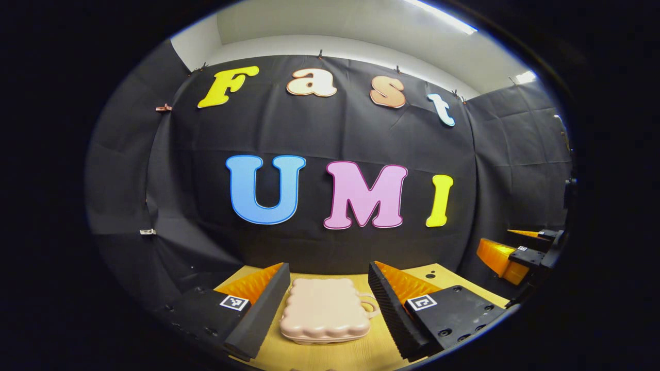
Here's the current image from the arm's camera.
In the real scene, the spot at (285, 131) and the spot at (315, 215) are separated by 42.0 centimetres, point to point.
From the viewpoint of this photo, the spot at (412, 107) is 67.8 centimetres away.
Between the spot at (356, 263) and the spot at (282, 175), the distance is 56.2 centimetres.
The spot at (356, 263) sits 70.4 centimetres from the camera.
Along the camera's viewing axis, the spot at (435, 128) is 68.5 centimetres out.
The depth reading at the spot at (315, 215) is 66.8 centimetres.
